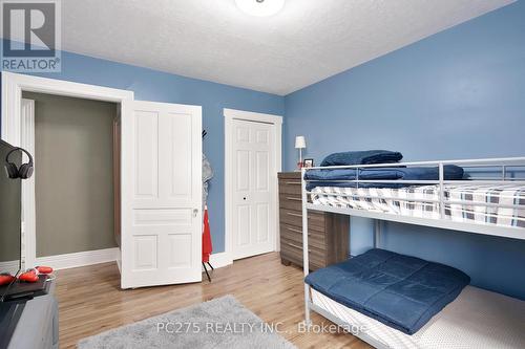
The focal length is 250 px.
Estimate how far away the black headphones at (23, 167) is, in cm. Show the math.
Endpoints: (19, 147), (19, 179)
Physical size ≈ 17.5 cm
Apparent size = 179 − 147 = 32 px
Depth = focal length × physical size ÷ apparent size = 250 × 17.5 ÷ 32 = 136.7 cm
